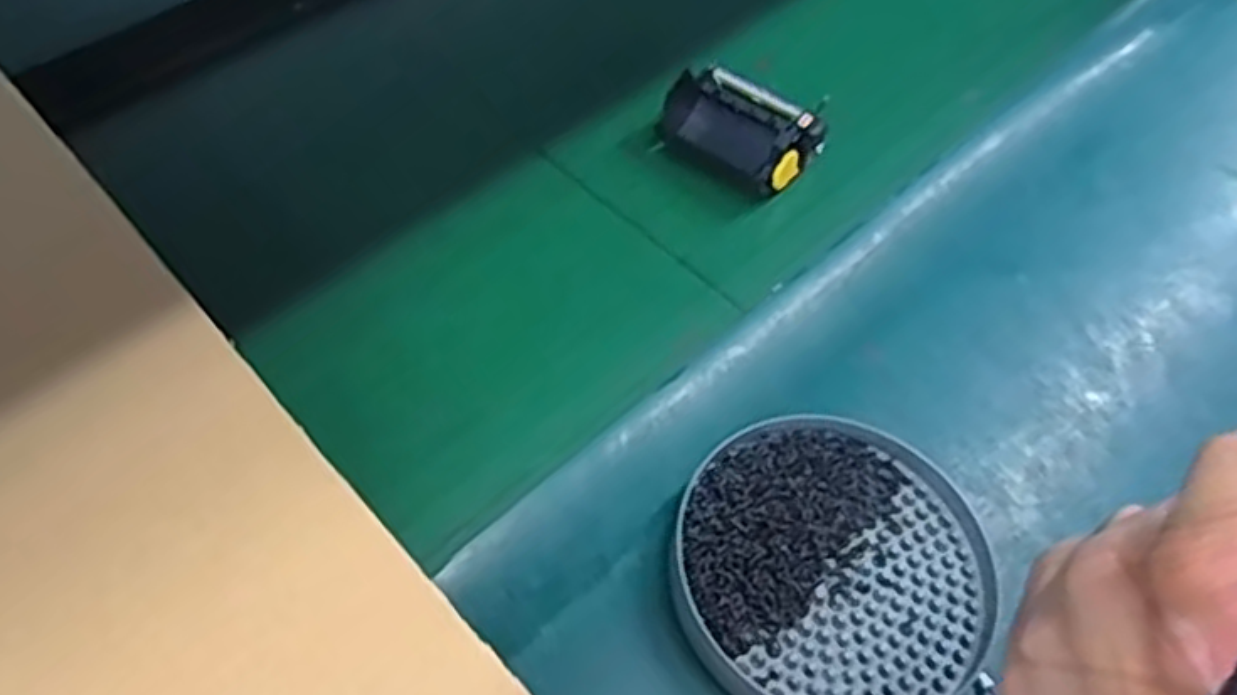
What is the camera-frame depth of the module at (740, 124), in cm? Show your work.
Opposite edges: (665, 96), (808, 165)
Physical size across the line of sight ≈ 7.8 cm
Apparent size = √((808 - 665)² + (165 - 96)²) = 159 px
Focal length ≈ 1040 px
Depth = focal length × physical size / apparent size = 1040 × 7.8 / 159 = 51.0 cm
